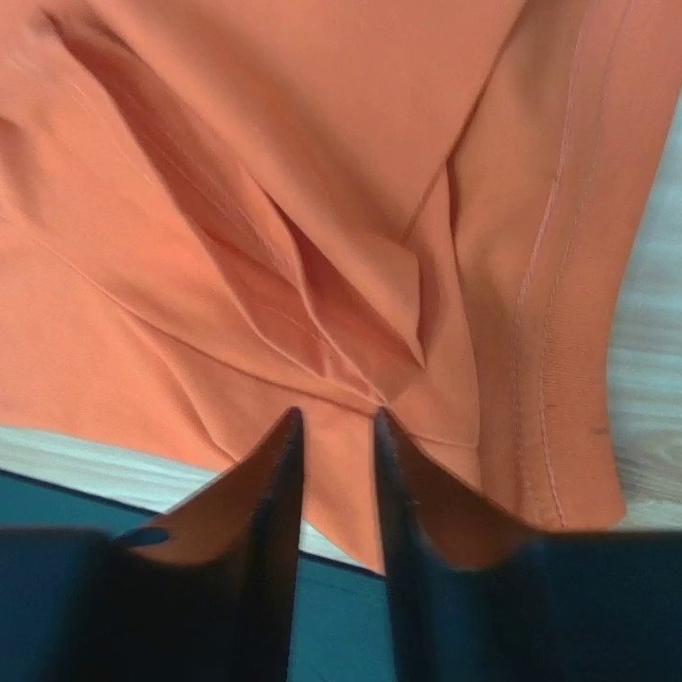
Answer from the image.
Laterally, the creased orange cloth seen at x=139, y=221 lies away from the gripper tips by 7 centimeters left.
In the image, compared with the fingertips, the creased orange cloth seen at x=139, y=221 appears higher.
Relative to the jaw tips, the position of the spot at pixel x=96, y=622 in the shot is lower.
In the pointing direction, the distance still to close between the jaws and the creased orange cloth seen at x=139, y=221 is 8 centimeters.
